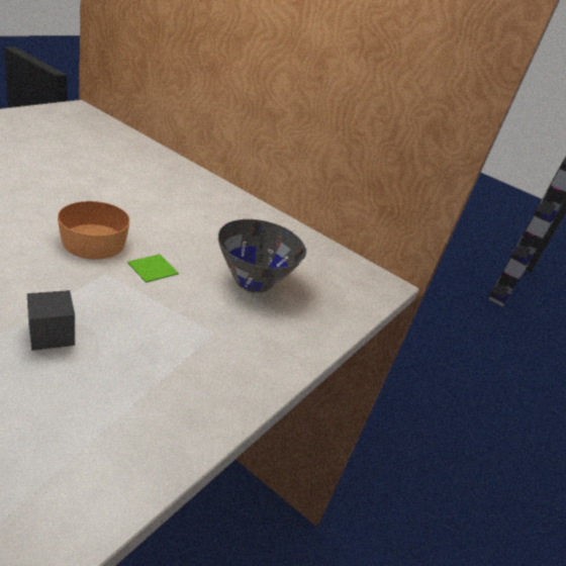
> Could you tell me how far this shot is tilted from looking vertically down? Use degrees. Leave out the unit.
56
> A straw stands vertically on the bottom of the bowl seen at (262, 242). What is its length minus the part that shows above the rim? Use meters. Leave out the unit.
0.09
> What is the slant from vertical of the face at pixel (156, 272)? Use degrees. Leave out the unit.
89
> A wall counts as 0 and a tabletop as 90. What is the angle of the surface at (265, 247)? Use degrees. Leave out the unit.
29
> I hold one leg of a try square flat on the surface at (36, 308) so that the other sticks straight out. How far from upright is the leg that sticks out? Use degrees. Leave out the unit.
0
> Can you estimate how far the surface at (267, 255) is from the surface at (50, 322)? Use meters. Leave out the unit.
0.43
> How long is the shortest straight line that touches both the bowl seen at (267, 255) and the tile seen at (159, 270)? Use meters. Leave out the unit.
0.09
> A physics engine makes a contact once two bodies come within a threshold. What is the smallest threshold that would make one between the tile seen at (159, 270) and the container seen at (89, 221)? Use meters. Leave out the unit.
0.03
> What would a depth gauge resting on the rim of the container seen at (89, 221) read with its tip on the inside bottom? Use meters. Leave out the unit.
0.05
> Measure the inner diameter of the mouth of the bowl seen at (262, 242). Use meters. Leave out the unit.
0.16
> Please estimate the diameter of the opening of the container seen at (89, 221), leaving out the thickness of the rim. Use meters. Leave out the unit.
0.12
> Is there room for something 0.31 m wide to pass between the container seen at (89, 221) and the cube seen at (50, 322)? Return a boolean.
False
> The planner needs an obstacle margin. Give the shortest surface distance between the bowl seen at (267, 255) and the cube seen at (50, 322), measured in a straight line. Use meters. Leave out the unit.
0.26
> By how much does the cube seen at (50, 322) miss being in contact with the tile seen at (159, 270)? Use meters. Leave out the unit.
0.16
